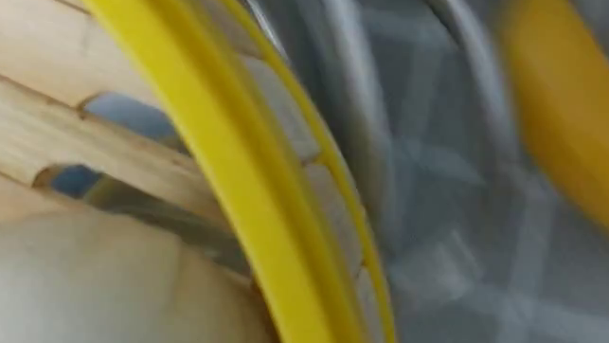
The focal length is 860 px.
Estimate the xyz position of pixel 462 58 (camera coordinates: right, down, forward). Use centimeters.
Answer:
(5.3, -3.8, 29.2)

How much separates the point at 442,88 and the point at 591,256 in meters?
0.07

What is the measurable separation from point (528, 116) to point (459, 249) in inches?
2.01

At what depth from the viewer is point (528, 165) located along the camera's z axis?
28.3cm

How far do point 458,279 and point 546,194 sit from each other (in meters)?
0.04

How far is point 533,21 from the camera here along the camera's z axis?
26.8 cm

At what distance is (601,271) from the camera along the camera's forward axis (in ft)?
0.90

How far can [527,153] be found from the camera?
28.3cm

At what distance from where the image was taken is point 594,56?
25.8 centimetres

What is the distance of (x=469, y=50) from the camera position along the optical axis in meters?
0.28

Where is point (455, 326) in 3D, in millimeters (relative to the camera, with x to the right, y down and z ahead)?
(50, 52, 283)

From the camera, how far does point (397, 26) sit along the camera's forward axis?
29.9 centimetres

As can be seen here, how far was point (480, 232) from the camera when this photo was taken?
0.28 metres

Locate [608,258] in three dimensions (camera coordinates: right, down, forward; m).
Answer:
(0.099, 0.028, 0.275)

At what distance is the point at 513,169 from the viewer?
28.4 centimetres
